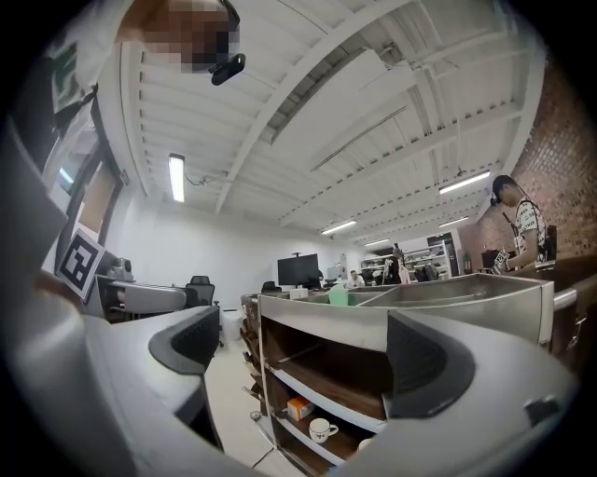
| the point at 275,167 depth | 7.2 feet |
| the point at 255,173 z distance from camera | 7.6 feet |
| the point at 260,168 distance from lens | 7.2 feet |
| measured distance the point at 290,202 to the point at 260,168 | 4.3 feet |
